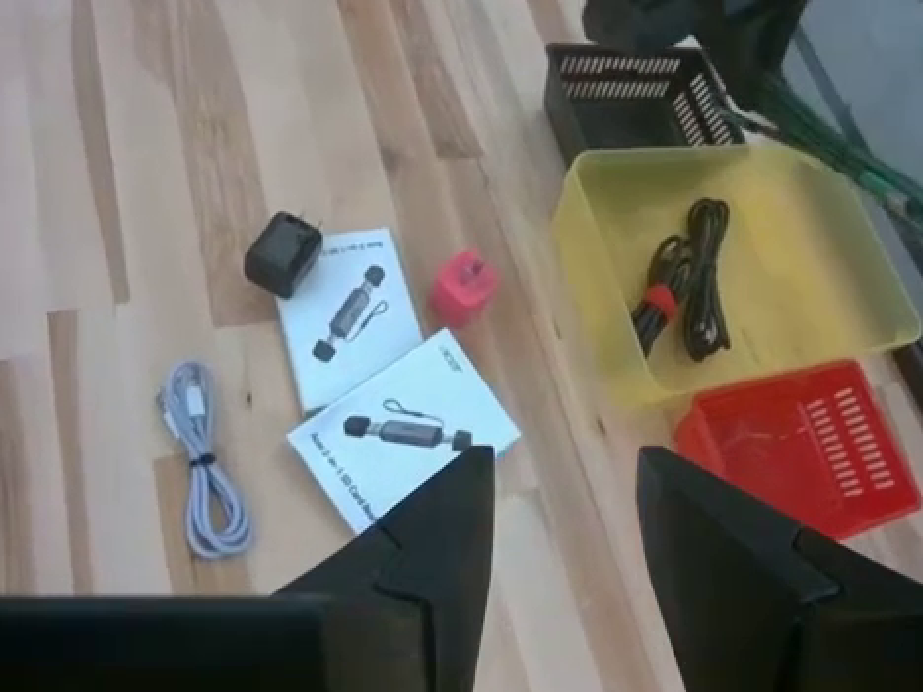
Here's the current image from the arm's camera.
For this photo, is the small black block or the small black slotted basket closer to the camera? The small black block.
Looking at the small black block, how wide is it? 1.3 inches.
